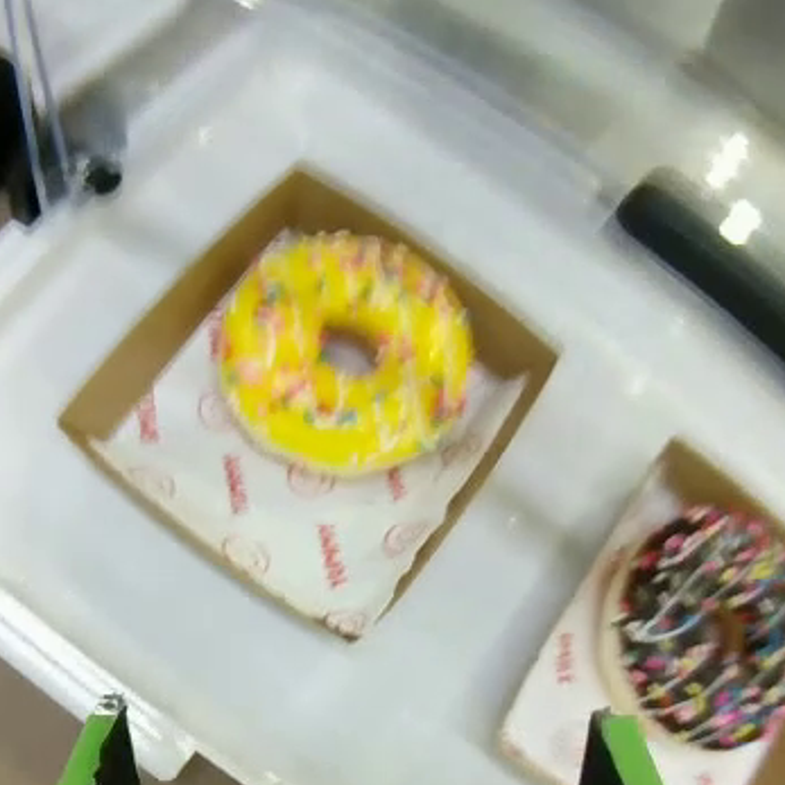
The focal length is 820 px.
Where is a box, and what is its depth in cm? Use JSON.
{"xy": [304, 204], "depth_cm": 30.4}
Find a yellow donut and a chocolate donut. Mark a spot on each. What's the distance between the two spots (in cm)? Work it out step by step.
Yellow donut: at (317, 415), depth: about 28.0 cm
Chocolate donut: at (716, 634), depth: about 28.0 cm
Difference across the image: about 16.8 cm
Depth difference = 28.0 - 28.0 = 0.0 cm
Straight-line distance = sqrt(difference across the image^2 + depth difference^2) = sqrt(16.8^2 + 0.0^2) = 16.8 cm
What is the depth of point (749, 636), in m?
0.28
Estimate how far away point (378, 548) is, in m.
0.29
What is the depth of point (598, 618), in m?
0.28
